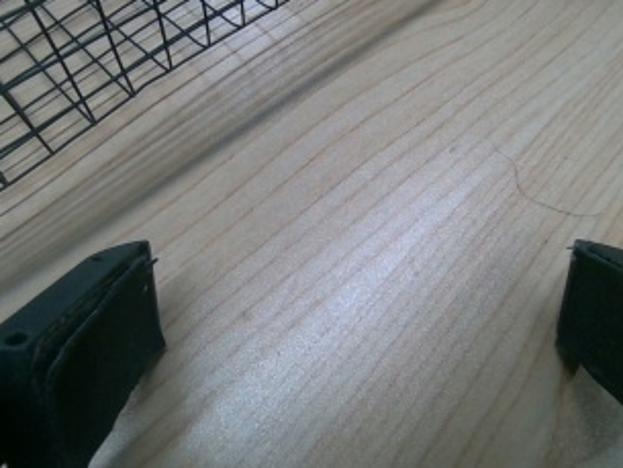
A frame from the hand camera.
How distant is the point at (94,209) from the point at (45,131) (inches)? Return JSON. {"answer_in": 1.3}
From where the camera stands, is the point at (429,293) or the point at (258,33) closer? Return JSON. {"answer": "point at (429,293)"}
distance camera the point at (403,405)
In inches, please. Return JSON. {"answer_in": 3.7}
Compute the norm of the vector from the point at (429,293) to the point at (403,405). In inches, please. Return JSON. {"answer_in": 1.0}
How far is the point at (258,33) from the point at (315,358) (inches)? Return JSON. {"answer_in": 4.2}
